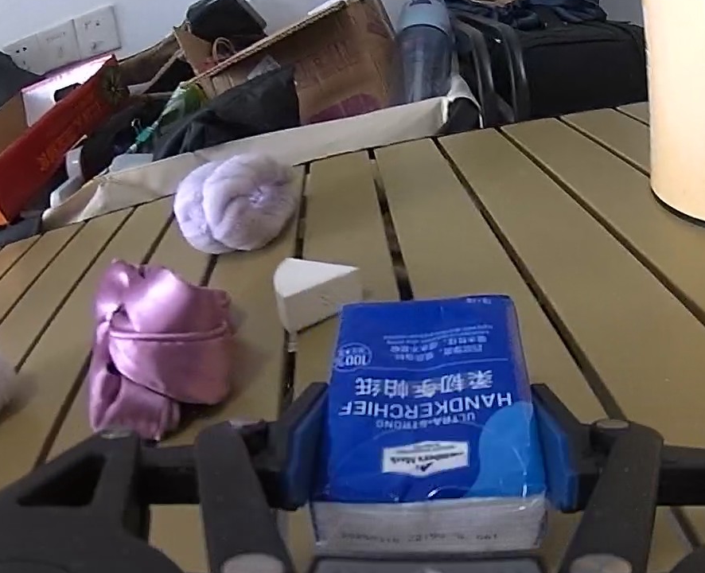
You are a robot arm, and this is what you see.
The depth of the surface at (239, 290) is 0.344 m.
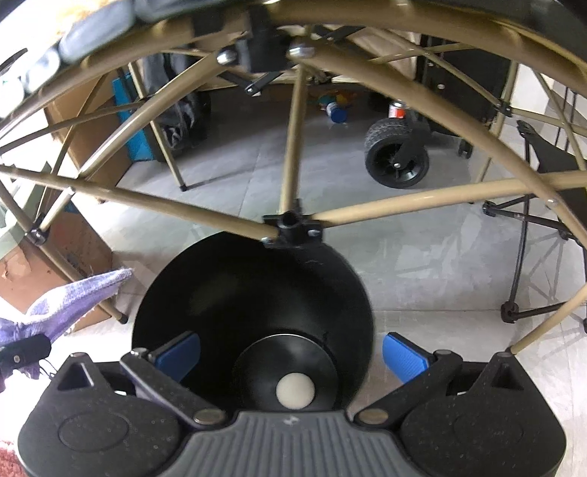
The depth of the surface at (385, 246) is 0.592 m.
